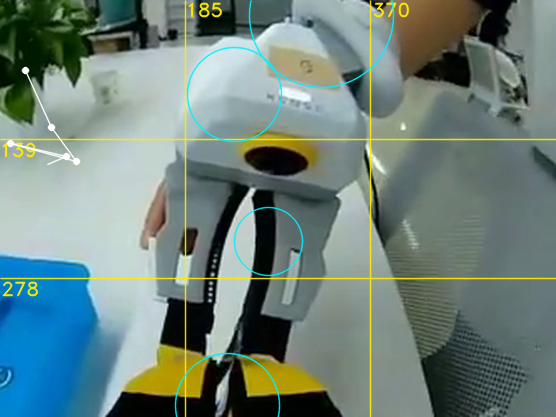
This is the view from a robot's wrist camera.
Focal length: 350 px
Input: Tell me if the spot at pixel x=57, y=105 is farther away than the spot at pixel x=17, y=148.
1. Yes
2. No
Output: 1
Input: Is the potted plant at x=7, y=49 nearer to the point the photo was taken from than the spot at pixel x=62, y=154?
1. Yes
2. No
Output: 1
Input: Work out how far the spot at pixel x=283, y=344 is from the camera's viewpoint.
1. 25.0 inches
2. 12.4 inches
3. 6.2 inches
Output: 3
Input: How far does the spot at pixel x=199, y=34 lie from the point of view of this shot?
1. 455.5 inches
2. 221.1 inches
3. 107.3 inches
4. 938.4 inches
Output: 2
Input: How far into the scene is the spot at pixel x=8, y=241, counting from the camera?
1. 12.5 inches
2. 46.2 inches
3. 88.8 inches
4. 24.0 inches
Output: 1
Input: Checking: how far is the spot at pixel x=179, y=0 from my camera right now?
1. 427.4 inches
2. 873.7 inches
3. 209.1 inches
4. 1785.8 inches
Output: 3
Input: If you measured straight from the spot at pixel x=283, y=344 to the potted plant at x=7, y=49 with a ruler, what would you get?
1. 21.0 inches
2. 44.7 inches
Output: 1
